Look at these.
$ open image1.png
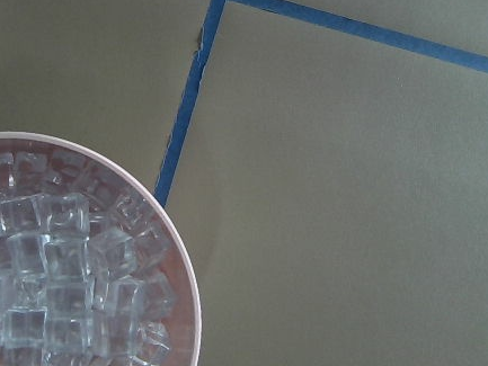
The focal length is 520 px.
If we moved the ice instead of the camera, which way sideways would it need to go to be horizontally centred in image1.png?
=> Right
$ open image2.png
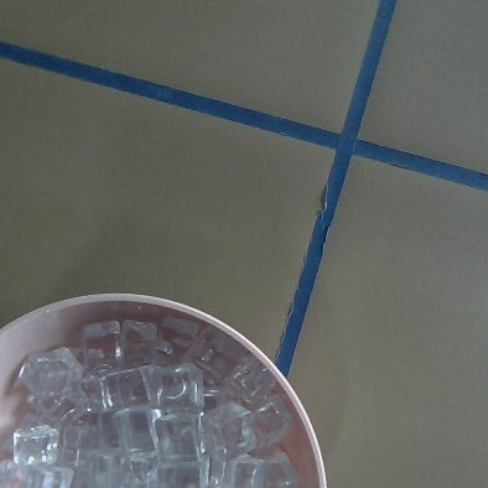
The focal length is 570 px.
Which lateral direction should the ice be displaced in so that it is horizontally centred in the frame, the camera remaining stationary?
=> Right
